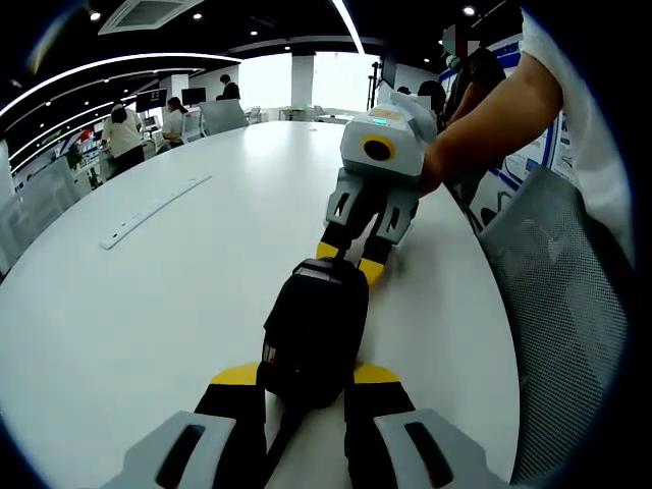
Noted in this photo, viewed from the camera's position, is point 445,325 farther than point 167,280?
No

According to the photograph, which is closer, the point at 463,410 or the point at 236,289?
the point at 463,410

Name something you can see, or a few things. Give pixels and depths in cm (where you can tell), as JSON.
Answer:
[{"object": "tape measure", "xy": [317, 328], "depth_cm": 8.9}, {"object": "mesh chair", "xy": [565, 307]}]

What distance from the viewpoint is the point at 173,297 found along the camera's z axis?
0.612 ft

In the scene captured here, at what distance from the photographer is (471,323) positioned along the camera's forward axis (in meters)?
0.178

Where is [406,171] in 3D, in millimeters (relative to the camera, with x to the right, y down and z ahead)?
(80, -75, 165)

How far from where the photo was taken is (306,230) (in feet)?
0.937

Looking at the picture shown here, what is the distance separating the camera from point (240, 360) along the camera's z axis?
0.149m

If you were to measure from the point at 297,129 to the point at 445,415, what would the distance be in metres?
1.278

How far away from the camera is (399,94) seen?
0.477 feet

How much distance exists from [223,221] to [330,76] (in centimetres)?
588.5

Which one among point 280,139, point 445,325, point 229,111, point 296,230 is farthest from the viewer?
point 229,111

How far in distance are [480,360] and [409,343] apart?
0.083 m

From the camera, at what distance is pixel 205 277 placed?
0.695 ft

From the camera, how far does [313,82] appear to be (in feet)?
13.867

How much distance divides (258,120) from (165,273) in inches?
212.48

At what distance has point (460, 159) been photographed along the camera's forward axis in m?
0.211

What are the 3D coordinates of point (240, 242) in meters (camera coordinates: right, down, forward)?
(-0.092, -0.018, 0.259)
